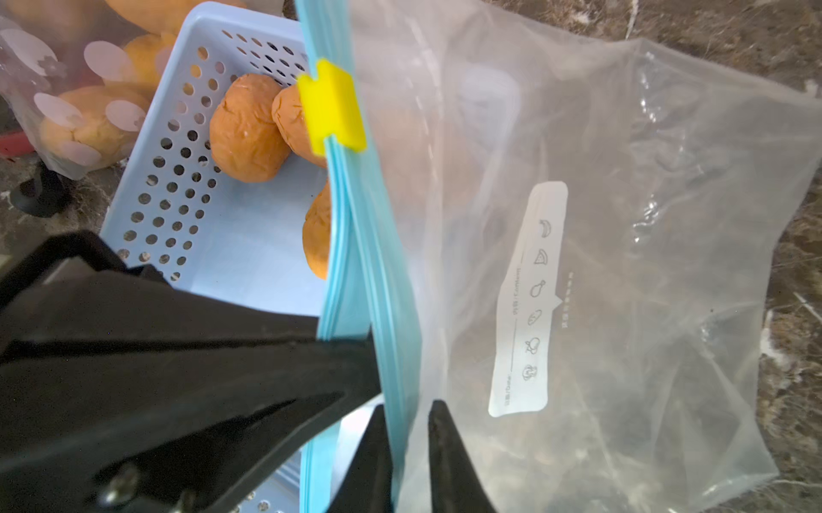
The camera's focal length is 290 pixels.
Input: Tell me the gap between the fingertips and the smoother tan potato at (249, 148).
Output: Approximately 23.3 centimetres
